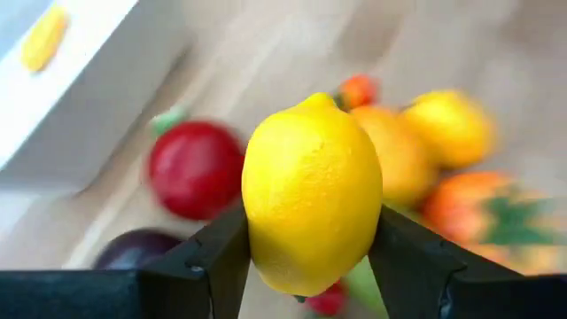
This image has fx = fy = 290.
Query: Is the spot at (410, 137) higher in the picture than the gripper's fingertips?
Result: yes
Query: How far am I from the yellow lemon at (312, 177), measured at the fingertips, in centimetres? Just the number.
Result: 3.2
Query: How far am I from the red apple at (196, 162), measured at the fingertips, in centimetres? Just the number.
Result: 9.2
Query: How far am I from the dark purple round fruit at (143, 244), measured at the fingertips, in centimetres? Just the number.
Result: 11.9
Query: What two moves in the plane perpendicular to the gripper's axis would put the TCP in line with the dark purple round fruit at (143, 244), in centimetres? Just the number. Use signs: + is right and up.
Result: -9.7, -5.0
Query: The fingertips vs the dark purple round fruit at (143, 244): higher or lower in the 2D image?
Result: higher
